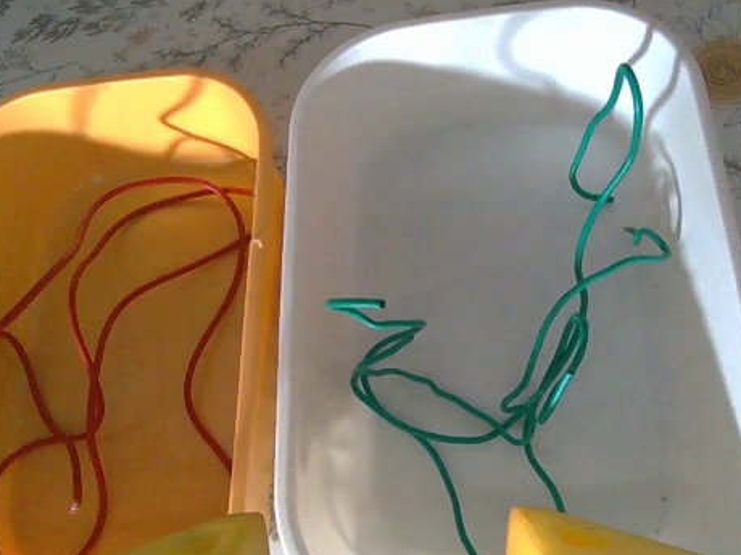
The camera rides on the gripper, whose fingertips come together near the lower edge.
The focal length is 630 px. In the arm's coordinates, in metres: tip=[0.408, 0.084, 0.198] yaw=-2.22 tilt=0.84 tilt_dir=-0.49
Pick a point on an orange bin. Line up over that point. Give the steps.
Orange bin: at (26, 171)
Where the gripper would land: (463, 550)
Gap right in the picture ~ -0.207 m
Gap up in the picture ~ 0.183 m
Picture right, in the arm's axes = (cos(yaw), sin(yaw)) = (cos(-2.22), sin(-2.22)) = (-0.605, -0.797)
Picture up, in the arm's axes = (-sin(yaw), cos(yaw)) = (0.797, -0.605)
Move = gap right * picture right + gap up * picture up = -0.207 * (-0.605, -0.797) + 0.183 * (0.797, -0.605) = (0.271, 0.054) m
New position = tip + move = (0.408, 0.084) + (0.271, 0.054) = (0.679, 0.138) m
Distance to move = sqrt(0.271**2 + 0.054**2) = 0.276 m
Lined up before the move (within 0.02 m)? 0.276 >= 0.02, so no
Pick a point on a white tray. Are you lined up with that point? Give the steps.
White tray: at (434, 206)
Where the gripper would land: (463, 550)
Gap right in the picture ~ -0.003 m
Gap up in the picture ~ 0.157 m
Picture right, in the arm's axes = (cos(yaw), sin(yaw)) = (cos(-2.22), sin(-2.22)) = (-0.605, -0.797)
Picture up, in the arm's axes = (-sin(yaw), cos(yaw)) = (0.797, -0.605)
Move = gap right * picture right + gap up * picture up = -0.003 * (-0.605, -0.797) + 0.157 * (0.797, -0.605) = (0.127, -0.093) m
New position = tip + move = (0.408, 0.084) + (0.127, -0.093) = (0.535, -0.009) m
Distance to move = sqrt(0.127**2 + (-0.093)**2) = 0.157 m
Lined up (within 0.02 m)? 0.157 >= 0.02, so no
